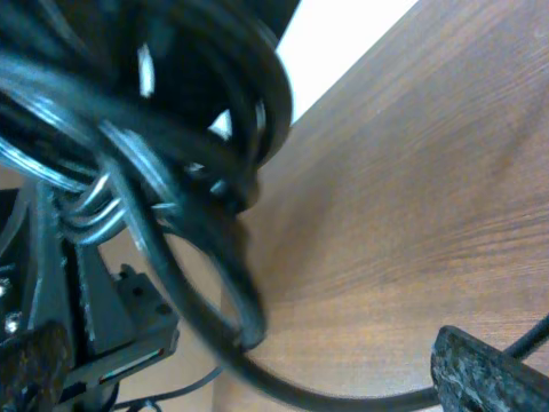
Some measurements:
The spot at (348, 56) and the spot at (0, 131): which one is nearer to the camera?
the spot at (0, 131)
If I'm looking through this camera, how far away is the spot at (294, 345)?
69.5 centimetres
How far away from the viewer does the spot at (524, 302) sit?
36.7 centimetres
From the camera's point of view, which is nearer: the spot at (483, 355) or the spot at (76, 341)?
the spot at (483, 355)
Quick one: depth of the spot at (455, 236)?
44.8 centimetres
